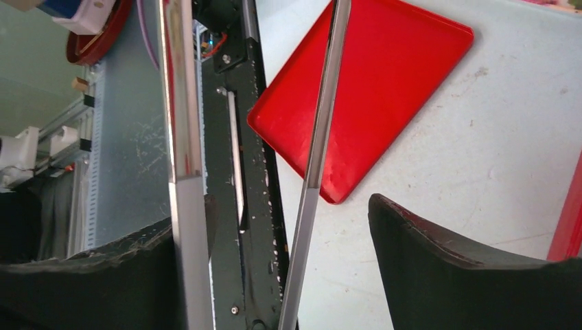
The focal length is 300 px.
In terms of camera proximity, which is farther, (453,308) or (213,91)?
(213,91)

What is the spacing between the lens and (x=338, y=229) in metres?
0.359

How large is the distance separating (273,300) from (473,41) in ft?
1.262

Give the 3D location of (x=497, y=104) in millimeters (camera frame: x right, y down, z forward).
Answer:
(206, -61, 296)

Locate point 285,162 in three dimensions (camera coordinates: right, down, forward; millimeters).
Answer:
(-11, -4, 417)

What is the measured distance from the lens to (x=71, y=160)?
748 mm

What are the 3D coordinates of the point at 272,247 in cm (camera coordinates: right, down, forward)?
(-2.8, 11.0, 39.8)

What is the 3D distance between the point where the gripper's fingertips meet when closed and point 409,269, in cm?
6.8

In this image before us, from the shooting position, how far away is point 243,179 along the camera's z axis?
1.473ft

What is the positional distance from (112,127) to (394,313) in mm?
749

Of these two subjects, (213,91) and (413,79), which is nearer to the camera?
(413,79)

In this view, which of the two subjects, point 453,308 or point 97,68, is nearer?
point 453,308

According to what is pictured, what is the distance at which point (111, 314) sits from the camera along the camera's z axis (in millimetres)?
64

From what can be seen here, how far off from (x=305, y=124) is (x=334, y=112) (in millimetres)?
45

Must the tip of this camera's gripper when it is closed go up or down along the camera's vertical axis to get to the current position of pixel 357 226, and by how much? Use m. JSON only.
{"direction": "down", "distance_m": 0.054}

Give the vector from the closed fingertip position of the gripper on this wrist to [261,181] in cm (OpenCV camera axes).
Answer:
(-4.6, 0.6, 28.0)

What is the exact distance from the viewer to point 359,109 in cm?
37.2

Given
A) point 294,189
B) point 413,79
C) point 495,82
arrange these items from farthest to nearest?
point 294,189 → point 413,79 → point 495,82

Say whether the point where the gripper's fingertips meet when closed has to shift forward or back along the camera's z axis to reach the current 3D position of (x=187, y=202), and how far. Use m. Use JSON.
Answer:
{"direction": "back", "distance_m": 0.057}

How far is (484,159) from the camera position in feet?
0.962

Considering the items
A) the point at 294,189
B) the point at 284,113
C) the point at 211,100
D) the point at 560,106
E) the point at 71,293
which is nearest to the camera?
the point at 71,293

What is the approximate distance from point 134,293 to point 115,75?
80.7cm

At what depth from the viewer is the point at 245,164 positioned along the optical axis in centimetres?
45.2

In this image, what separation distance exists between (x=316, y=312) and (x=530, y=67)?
0.347 meters

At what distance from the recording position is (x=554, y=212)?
258mm

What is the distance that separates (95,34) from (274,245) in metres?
0.770

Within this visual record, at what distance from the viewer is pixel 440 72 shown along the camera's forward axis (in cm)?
32.8
